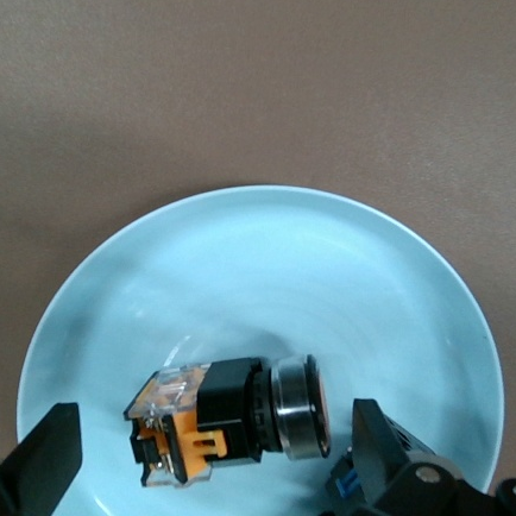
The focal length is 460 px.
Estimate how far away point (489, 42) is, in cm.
17.5
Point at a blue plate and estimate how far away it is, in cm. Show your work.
Pixel: (270, 271)
Edge pixels: (29, 350), (495, 350)
Span in the image = 495 - 29 = 466 px
Actual span ≈ 17.3 cm
Distance from the camera = focal length · actual span / span in the image = 460 · 17.3 / 466 = 17.1 cm
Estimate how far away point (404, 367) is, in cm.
19.0
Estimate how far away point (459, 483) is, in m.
0.102
